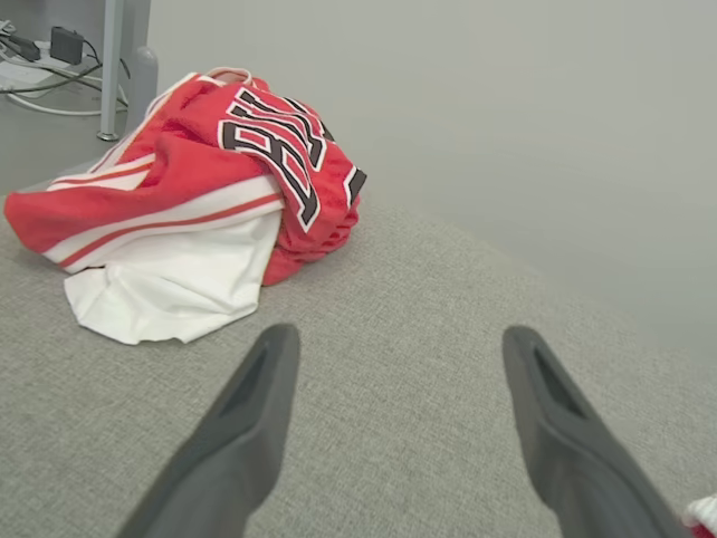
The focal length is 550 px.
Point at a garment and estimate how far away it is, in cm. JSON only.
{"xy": [211, 204], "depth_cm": 25.0}
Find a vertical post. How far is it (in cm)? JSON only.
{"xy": [112, 59], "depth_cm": 97.0}
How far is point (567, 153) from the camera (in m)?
0.67
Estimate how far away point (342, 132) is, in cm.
76.4
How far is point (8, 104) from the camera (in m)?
1.04
